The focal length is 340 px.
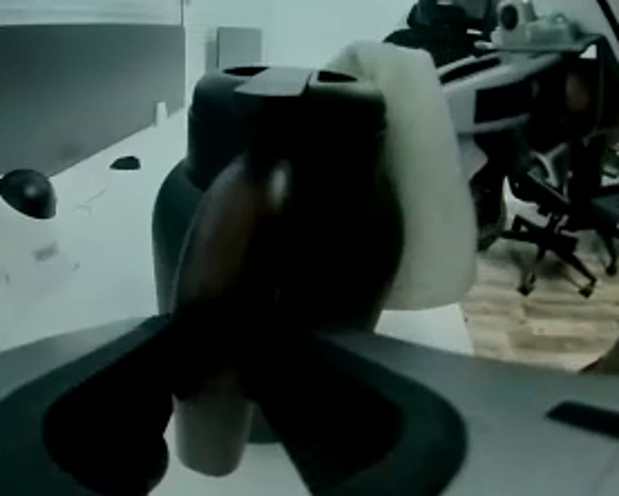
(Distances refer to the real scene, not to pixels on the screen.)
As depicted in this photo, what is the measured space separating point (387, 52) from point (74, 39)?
522 millimetres

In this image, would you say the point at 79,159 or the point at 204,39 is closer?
the point at 79,159

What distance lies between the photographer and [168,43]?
695 mm

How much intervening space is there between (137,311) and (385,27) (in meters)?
2.109

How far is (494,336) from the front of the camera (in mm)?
1525

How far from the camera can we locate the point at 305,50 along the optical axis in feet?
6.071

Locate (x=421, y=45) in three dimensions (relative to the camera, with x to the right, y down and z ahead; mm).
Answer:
(313, -492, 774)

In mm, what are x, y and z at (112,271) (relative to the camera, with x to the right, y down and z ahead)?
(-200, 34, 319)

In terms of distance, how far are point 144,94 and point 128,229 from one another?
451 millimetres

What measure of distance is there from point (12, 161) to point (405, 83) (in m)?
0.498

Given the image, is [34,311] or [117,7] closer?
[34,311]

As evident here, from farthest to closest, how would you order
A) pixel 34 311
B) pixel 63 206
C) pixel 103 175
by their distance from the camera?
pixel 103 175, pixel 63 206, pixel 34 311

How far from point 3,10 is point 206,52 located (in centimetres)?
81.7

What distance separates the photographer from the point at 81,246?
33.5 cm

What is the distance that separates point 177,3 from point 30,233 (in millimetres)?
831

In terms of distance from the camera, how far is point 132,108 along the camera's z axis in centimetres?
62.2

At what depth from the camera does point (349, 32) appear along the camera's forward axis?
1.792m

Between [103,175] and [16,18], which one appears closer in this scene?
[16,18]

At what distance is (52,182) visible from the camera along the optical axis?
16.88 inches

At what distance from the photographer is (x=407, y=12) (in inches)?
67.24

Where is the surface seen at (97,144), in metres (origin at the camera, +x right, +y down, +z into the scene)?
(-0.398, -0.184, 0.531)

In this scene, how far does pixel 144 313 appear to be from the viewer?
0.288m

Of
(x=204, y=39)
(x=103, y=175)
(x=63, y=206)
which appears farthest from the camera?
(x=204, y=39)
